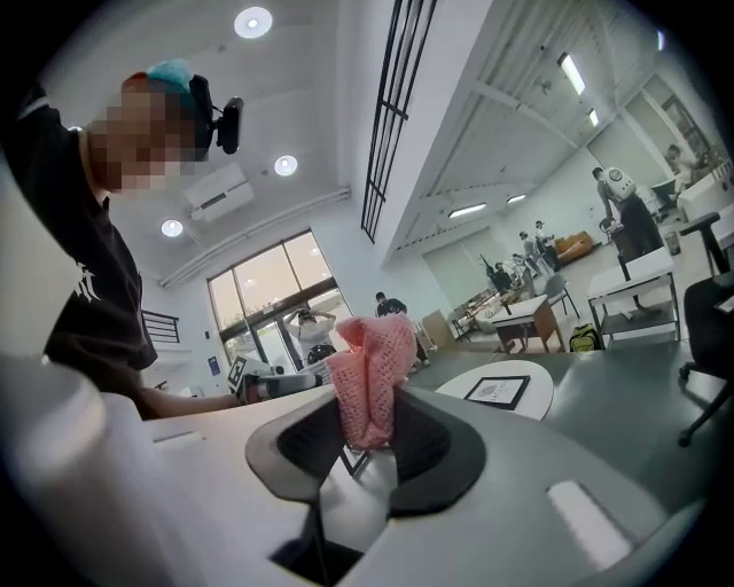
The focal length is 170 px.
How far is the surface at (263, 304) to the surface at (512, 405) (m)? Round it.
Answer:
4.7 metres
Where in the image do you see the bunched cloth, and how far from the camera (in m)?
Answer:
(371, 377), 0.1 metres
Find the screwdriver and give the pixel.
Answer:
This photo doesn't show any screwdriver.
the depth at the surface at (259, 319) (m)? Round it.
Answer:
3.9 metres
